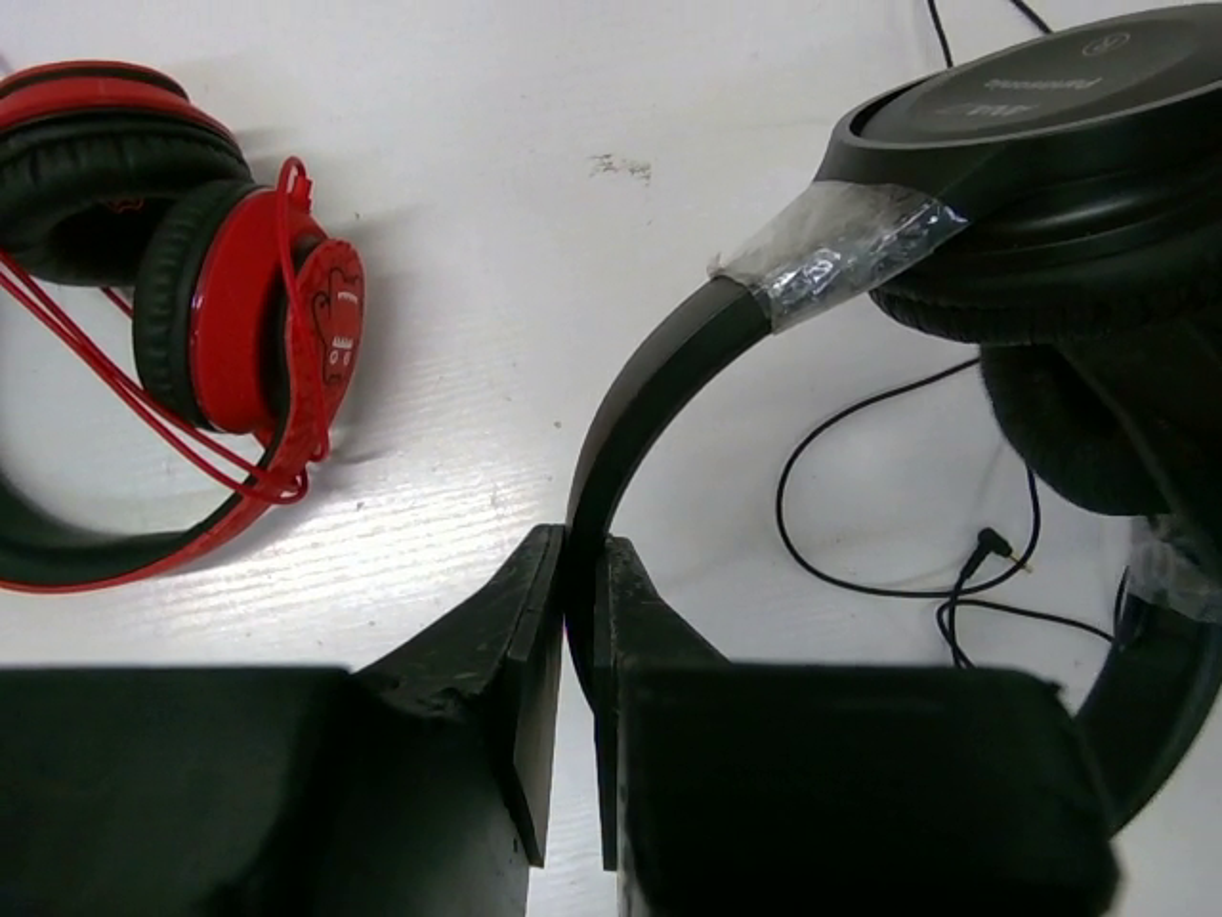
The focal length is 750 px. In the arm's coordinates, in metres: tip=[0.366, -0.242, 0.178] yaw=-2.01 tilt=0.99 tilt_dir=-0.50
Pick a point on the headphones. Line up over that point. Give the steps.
Headphones: at (128, 190)
Spot straight below the gripper: (562, 548)
Gap right in the picture ~ -0.142 m
Gap up in the picture ~ 0.114 m
Picture right, in the arm's axes = (cos(yaw), sin(yaw)) = (cos(-2.01), sin(-2.01)) = (-0.425, -0.905)
Picture up, in the arm's axes = (-sin(yaw), cos(yaw)) = (0.905, -0.425)
Move = gap right * picture right + gap up * picture up = -0.142 * (-0.425, -0.905) + 0.114 * (0.905, -0.425) = (0.164, 0.080) m
Target = tip + move = (0.366, -0.242) + (0.164, 0.080) = (0.530, -0.162) m
Distance to move = sqrt(0.164**2 + 0.080**2) = 0.182 m
Already lined up (within 0.02 m)? 0.182 >= 0.02, so no
